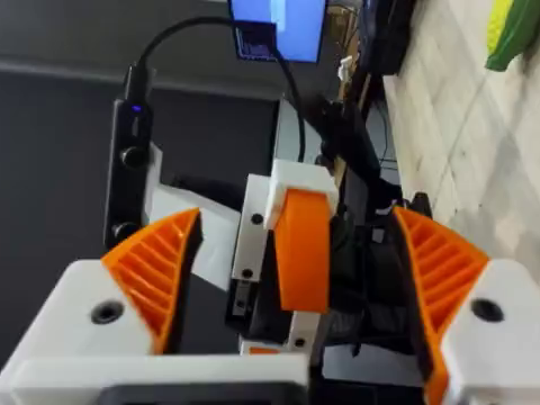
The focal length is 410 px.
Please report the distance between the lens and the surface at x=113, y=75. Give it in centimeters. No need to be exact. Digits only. 357
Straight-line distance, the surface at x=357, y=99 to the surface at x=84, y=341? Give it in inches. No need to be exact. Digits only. 56
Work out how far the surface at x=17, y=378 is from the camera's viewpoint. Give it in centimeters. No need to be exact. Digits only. 12
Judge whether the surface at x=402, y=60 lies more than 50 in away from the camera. no
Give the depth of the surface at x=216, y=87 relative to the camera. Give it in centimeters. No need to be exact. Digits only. 349
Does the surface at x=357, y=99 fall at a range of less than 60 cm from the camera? no
